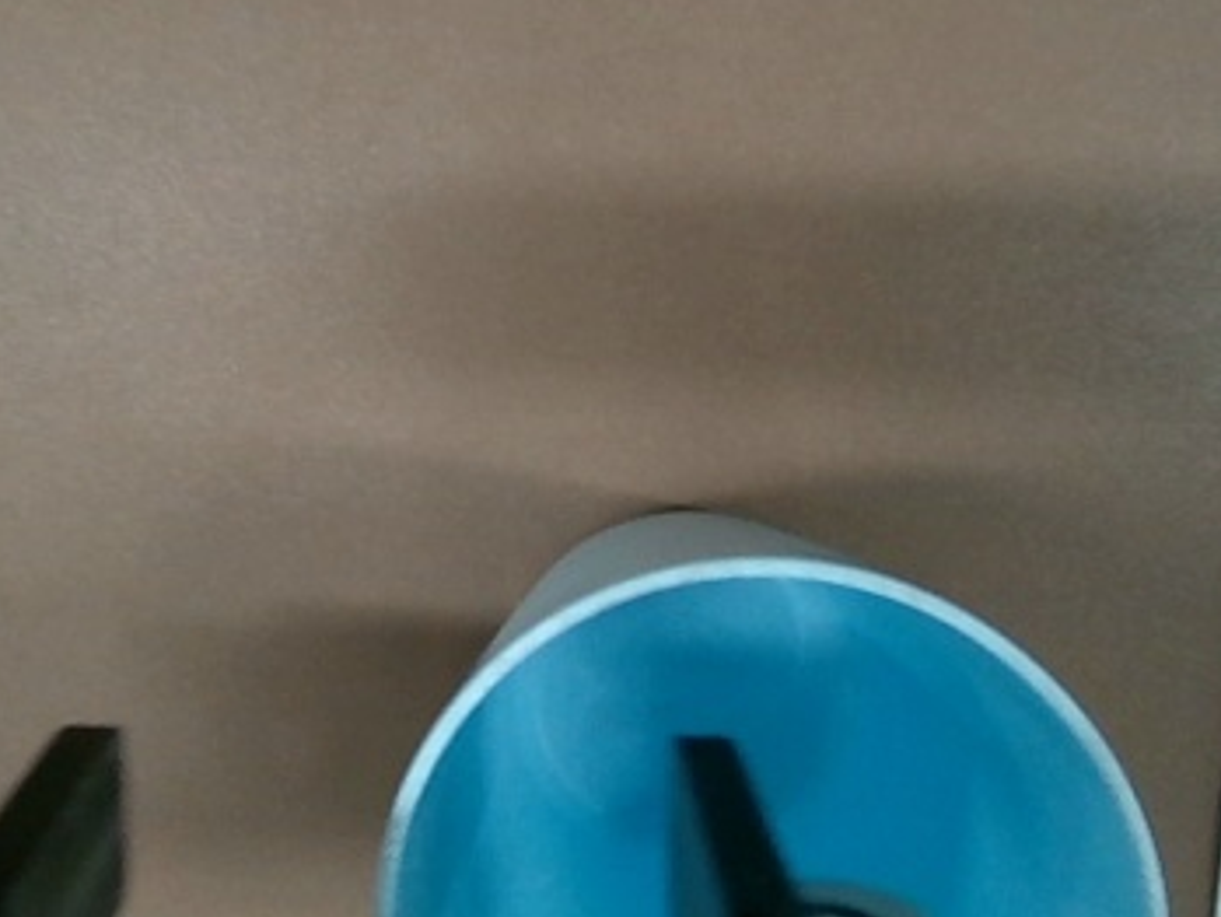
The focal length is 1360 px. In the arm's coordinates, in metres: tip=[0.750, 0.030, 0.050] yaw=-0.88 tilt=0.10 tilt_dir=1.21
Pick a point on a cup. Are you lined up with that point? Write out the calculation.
Cup: pixel (928, 771)
Spot straight below the gripper: (394, 829)
Offset right in the picture ≈ 0.070 m
Offset up in the picture ≈ -0.001 m
Picture right, in the arm's axes = (cos(yaw), sin(yaw)) = (cos(-0.88), sin(-0.88)) = (0.637, -0.771)
Picture up, in the arm's axes = (-sin(yaw), cos(yaw)) = (0.771, 0.637)
Move = offset right × picture right + offset up × picture up = 0.070 × (0.637, -0.771) + (-0.001) × (0.771, 0.637) = (0.044, -0.055) m
New position = tip + move = (0.750, 0.030) + (0.044, -0.055) = (0.794, -0.025) m
Length of the move = √(0.044² + (-0.055)²) = 0.070 m
Lined up (within 0.02 m)? 0.070 ≥ 0.02, so no
